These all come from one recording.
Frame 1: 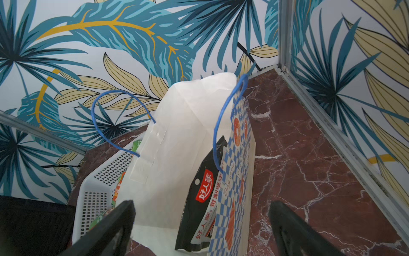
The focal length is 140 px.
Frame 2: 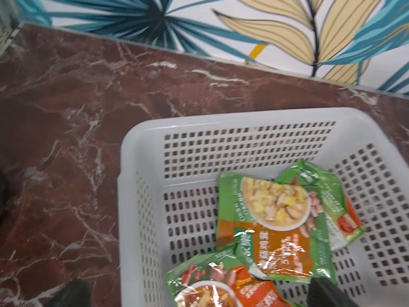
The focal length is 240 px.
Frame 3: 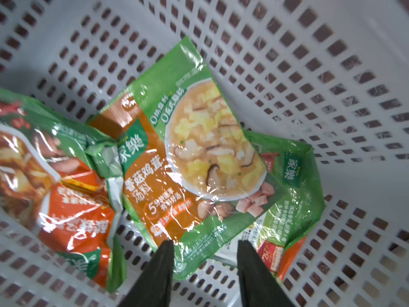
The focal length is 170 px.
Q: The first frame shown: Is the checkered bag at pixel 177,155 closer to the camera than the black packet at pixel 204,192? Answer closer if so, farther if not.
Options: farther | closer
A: farther
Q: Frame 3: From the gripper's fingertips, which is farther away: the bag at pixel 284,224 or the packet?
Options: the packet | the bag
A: the packet
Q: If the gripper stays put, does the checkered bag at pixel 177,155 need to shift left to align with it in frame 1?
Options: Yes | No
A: No
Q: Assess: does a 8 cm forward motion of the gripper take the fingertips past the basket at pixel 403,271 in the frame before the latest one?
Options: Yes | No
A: No
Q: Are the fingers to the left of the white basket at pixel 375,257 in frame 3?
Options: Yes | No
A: Yes
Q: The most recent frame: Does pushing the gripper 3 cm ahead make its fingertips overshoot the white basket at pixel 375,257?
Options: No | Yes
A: Yes
